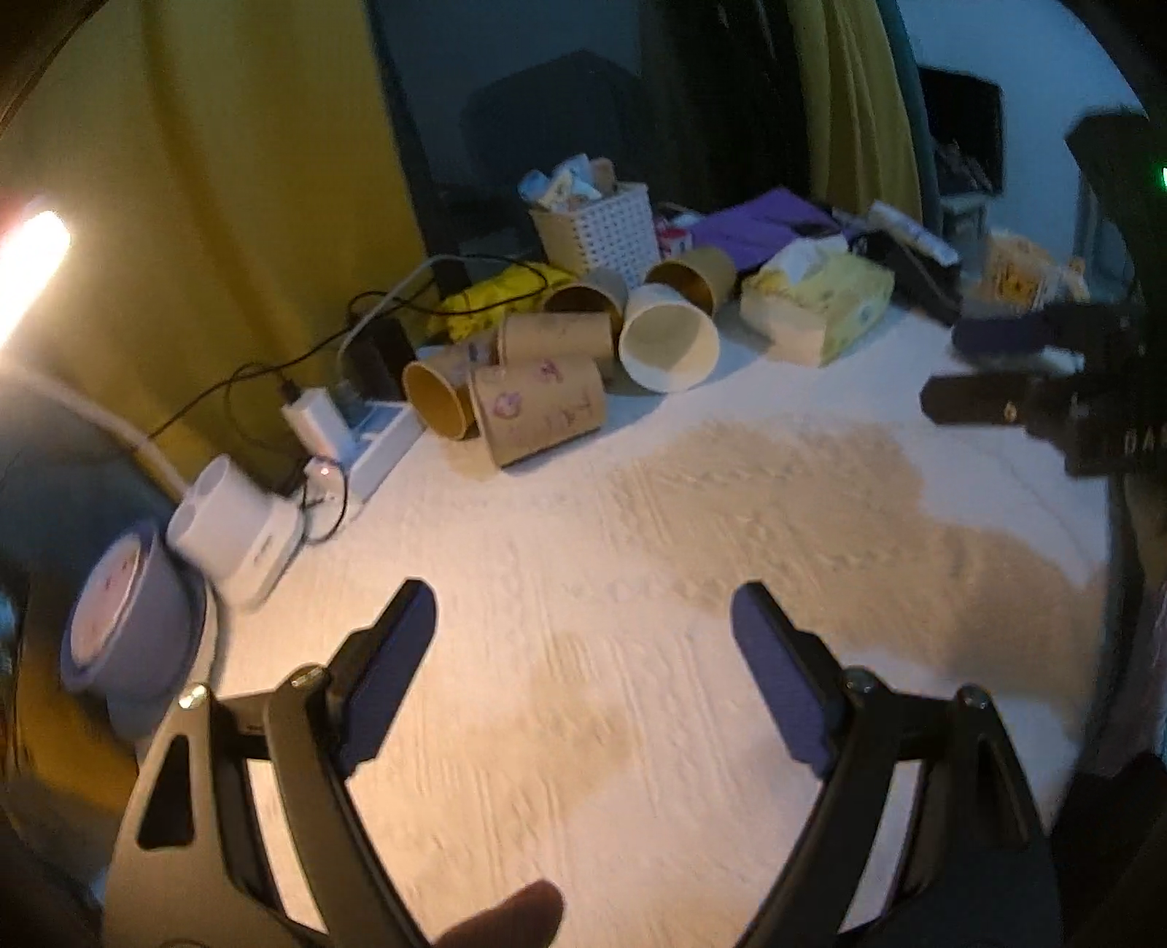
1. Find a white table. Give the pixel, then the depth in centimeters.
(x=584, y=555), 25 cm
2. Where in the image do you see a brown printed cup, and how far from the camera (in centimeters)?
(x=540, y=413), 29 cm
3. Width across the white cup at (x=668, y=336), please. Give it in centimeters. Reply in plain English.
Looks like 8 cm.
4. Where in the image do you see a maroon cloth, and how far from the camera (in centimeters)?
The camera can't see the maroon cloth from here.
